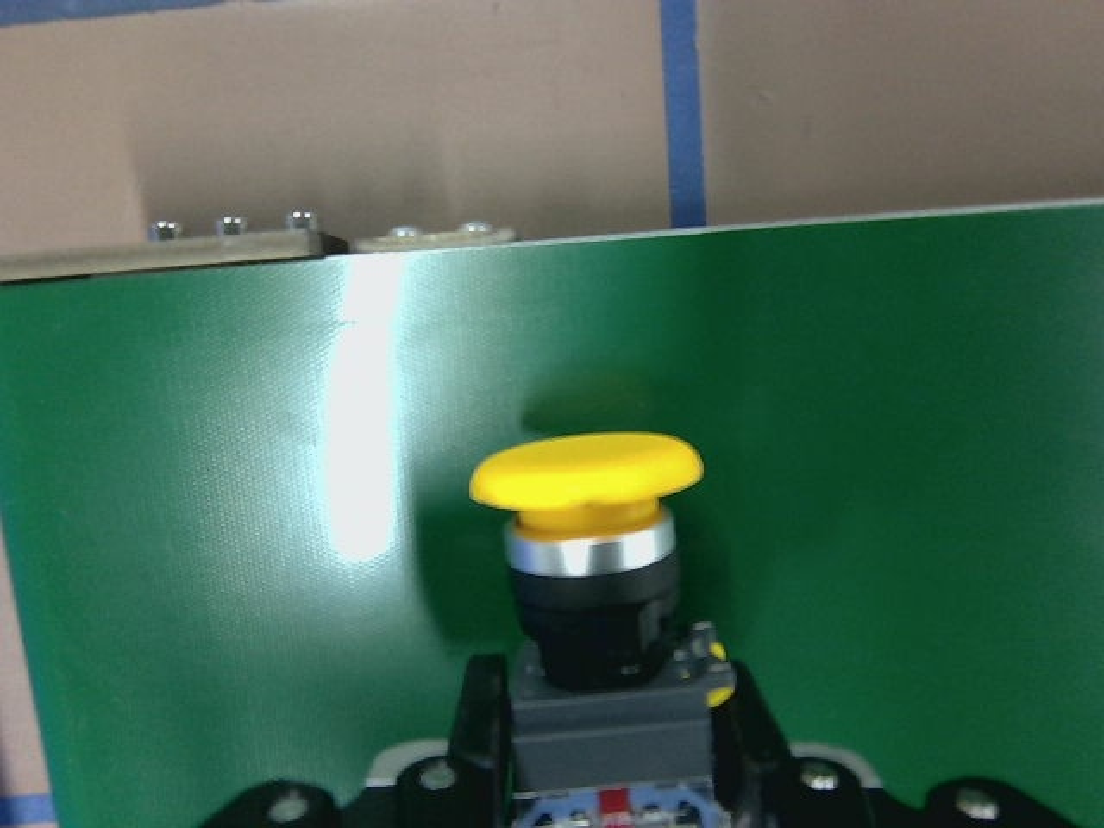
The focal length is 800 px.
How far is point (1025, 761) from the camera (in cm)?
17.6
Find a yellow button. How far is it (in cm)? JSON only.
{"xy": [580, 483], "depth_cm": 13.7}
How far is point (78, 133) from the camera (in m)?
0.22
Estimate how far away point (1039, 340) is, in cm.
16.5
